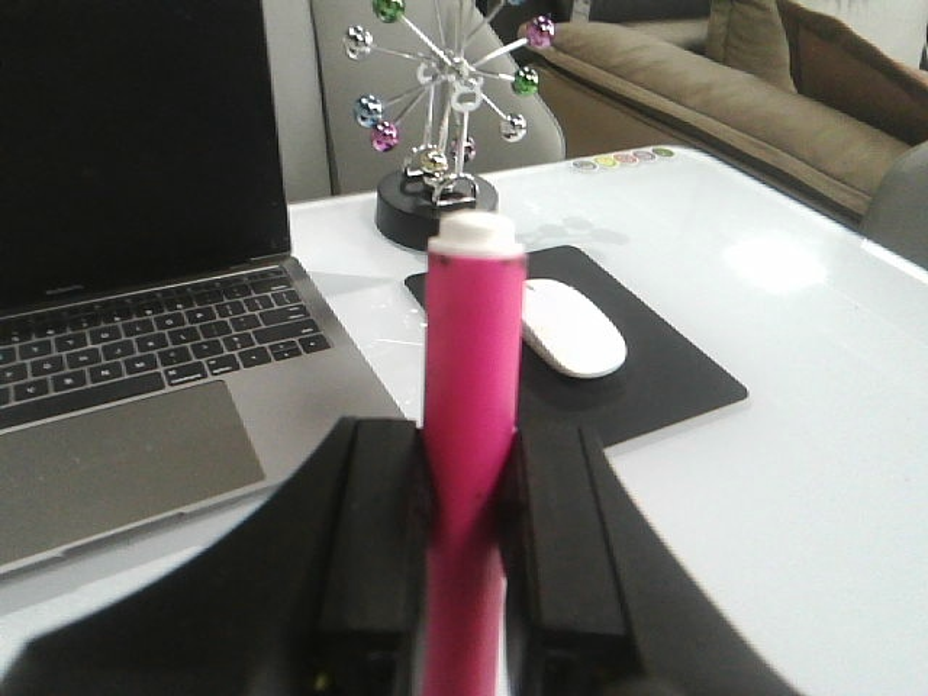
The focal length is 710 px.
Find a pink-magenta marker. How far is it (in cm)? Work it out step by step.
Pixel: (474, 279)
Opposite edges: (426, 451), (506, 456)
Size in pixels = sqrt((506 - 426)^2 + (456 - 451)^2) = 80 px
Real size ≈ 1.2 cm
Distance from the camera = focal length * real size / size in pixels = 710 * 1.2 / 80 = 10.7 cm
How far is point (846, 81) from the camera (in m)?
1.192
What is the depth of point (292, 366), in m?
0.439
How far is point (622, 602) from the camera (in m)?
0.076
